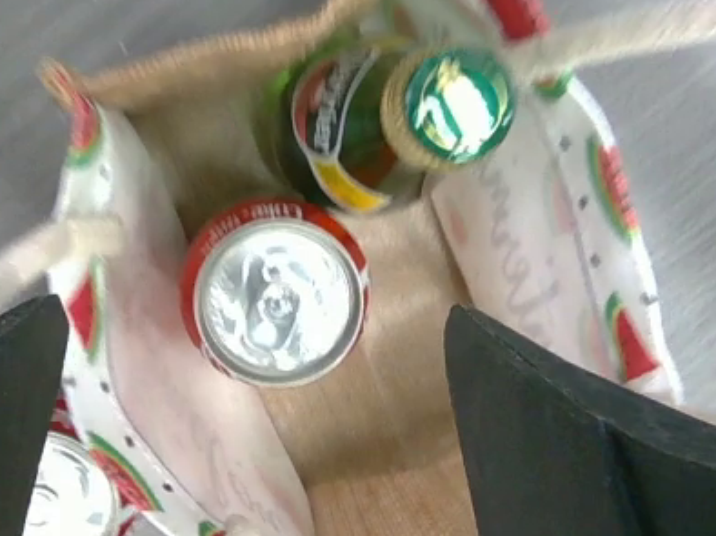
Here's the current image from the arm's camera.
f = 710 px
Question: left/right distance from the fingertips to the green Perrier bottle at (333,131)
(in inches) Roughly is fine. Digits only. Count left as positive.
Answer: -1

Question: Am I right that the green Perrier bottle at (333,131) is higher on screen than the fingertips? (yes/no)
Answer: Yes.

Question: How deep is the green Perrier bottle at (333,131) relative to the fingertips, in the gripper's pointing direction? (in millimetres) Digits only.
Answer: 75

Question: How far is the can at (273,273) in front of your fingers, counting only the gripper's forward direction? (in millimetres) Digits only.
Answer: 52

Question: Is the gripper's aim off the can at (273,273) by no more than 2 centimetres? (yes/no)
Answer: No.

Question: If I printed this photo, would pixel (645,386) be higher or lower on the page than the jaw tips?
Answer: Lower.

